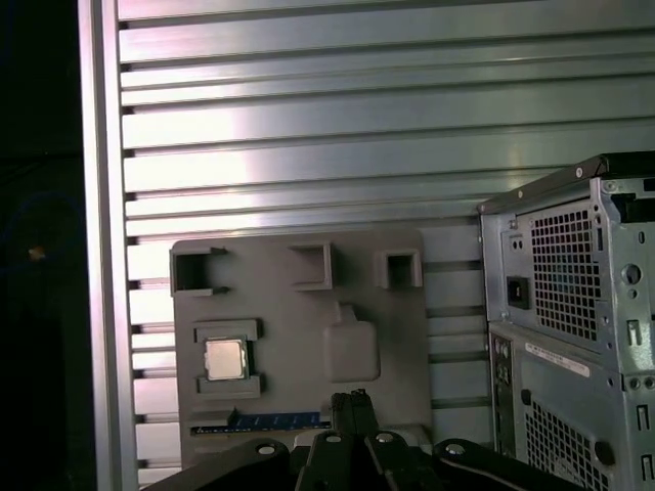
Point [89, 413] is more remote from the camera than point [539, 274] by 925 mm.
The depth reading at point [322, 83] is 362 mm.
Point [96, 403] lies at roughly 358 mm from the camera.
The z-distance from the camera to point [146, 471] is 357 mm.
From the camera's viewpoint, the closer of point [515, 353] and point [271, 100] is point [515, 353].
